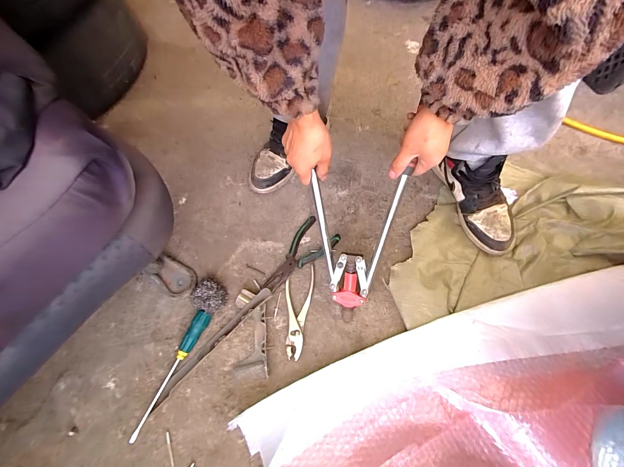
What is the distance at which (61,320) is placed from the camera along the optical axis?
0.344 meters

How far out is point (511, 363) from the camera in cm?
47.7

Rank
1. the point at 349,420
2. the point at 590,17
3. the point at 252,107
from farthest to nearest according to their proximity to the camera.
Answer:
the point at 252,107 → the point at 349,420 → the point at 590,17

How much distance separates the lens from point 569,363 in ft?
1.551

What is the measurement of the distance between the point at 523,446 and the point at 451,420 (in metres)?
0.098

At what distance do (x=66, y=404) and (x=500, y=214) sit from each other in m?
0.887

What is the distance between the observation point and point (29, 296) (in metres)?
0.285

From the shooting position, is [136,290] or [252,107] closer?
[136,290]

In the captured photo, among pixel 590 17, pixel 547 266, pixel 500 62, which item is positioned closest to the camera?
pixel 590 17

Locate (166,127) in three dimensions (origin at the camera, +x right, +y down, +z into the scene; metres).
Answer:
(-0.408, -0.298, 0.816)

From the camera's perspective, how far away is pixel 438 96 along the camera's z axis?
0.338m

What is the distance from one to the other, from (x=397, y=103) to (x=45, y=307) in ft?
2.698

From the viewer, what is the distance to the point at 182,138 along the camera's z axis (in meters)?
0.786

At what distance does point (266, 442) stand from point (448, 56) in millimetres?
590

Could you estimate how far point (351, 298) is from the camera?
0.532m

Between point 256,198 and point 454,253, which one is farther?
point 256,198

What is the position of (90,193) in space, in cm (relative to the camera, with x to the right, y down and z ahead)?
(-22.5, -4.1, 29.5)

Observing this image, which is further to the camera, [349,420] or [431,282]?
[431,282]

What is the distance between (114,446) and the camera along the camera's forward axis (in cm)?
49.6

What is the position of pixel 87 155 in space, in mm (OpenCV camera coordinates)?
(-222, -77, 288)

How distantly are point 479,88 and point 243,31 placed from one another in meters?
0.252

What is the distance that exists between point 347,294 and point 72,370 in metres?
0.535

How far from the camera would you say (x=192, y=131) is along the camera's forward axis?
801mm
